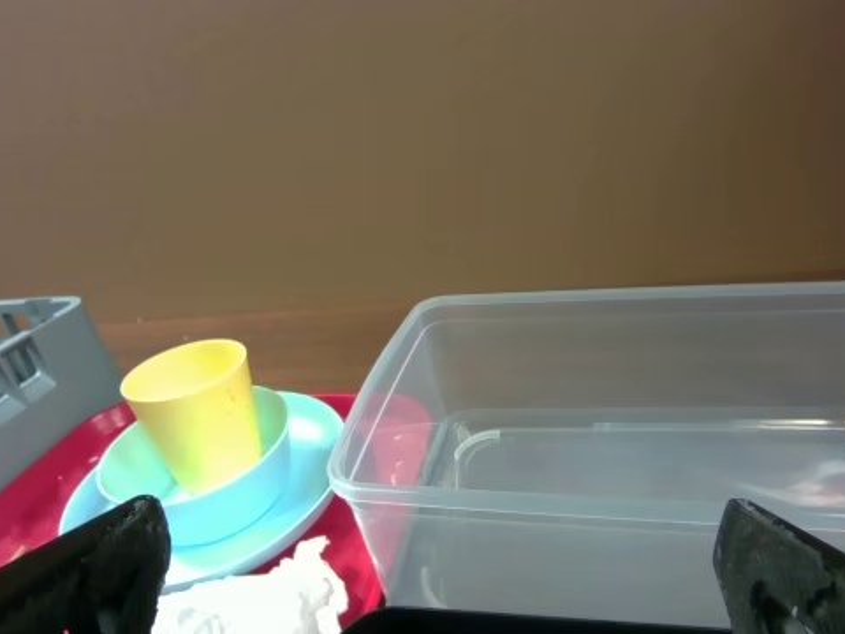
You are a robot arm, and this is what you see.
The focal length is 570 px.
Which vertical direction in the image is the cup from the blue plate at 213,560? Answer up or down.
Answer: up
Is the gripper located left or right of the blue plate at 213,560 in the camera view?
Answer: right
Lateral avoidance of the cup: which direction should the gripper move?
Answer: right
